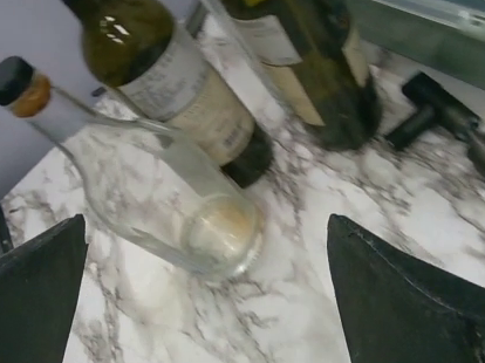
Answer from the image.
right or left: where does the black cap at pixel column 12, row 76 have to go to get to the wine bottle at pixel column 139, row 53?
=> right
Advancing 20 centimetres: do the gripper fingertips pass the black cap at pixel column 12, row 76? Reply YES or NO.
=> YES
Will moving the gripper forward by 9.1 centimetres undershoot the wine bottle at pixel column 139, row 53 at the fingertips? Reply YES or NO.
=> YES
